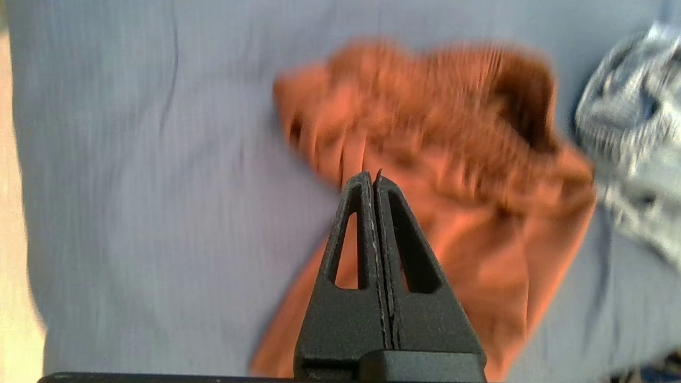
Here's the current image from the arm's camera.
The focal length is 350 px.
Query: How far off is the surface at (597, 328) from the surface at (338, 82)? Give it in inches. Use a full sentence.
Result: A straight line from the surface at (338, 82) to the surface at (597, 328) would be 17.7 in long.
Query: Estimate depth: the surface at (413, 177). Give it in inches. Use a full sentence.
Result: Judging by eye, the surface at (413, 177) is 10.4 in from the camera.
Query: i need the depth for the surface at (466, 136)
Give it in inches. Use a full sentence.
Result: The depth of the surface at (466, 136) is 10.3 in.
Query: Are the camera and the surface at (432, 42) separated by more than 33 in? (yes/no)
Result: No
Query: Compute the depth of the surface at (397, 161) in camera coordinates. Give it in inches. Use a full sentence.
Result: The surface at (397, 161) has a depth from the camera of 10.3 in.
Query: Please tell me whether the surface at (262, 336) or the surface at (597, 328) is farther from the camera. Use a full sentence.
Result: Comparing how far the surface at (262, 336) and the surface at (597, 328) are from the camera, the farther is the surface at (597, 328).
Query: From this vantage point, how far off is the surface at (338, 82)? Give it in inches. Use a full sentence.
Result: The range from the camera to the surface at (338, 82) is 9.2 in.
